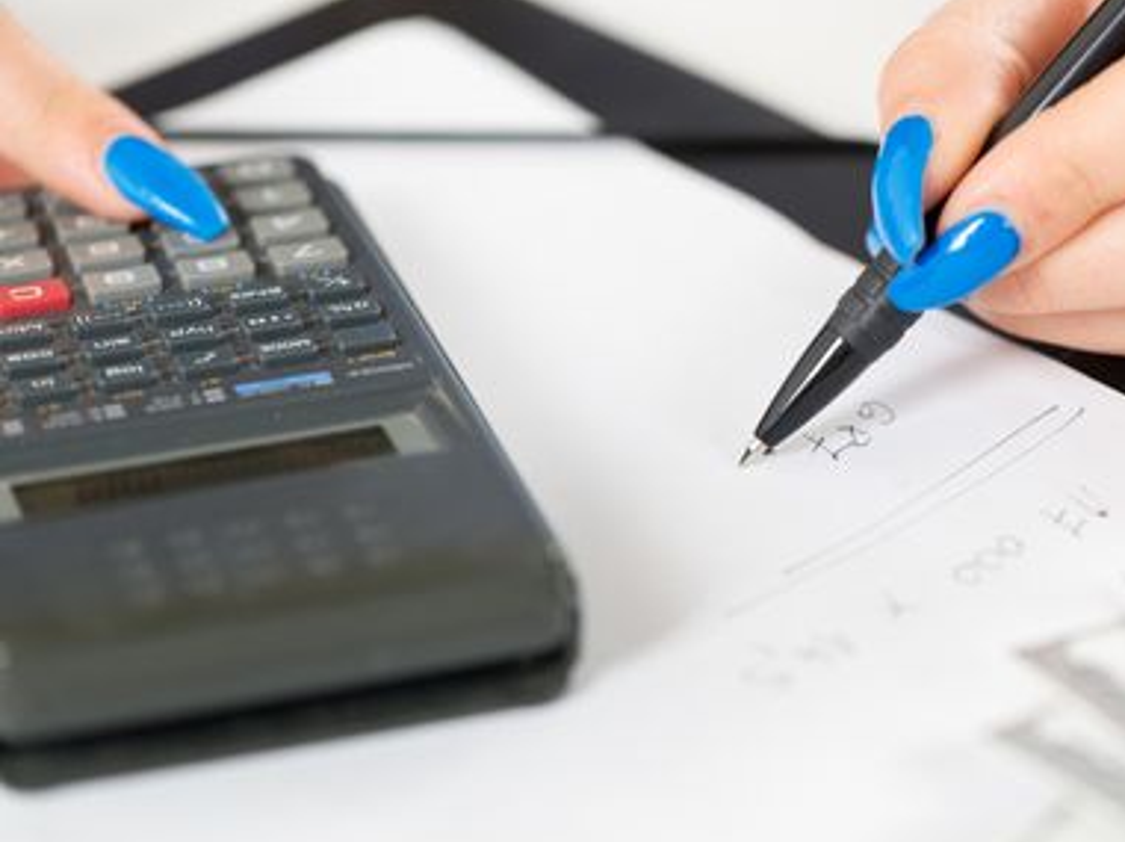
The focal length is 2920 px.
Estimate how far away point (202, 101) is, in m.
0.56
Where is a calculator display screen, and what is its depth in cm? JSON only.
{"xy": [199, 471], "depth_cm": 40.7}
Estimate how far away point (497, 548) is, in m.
0.39
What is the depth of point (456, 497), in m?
0.40
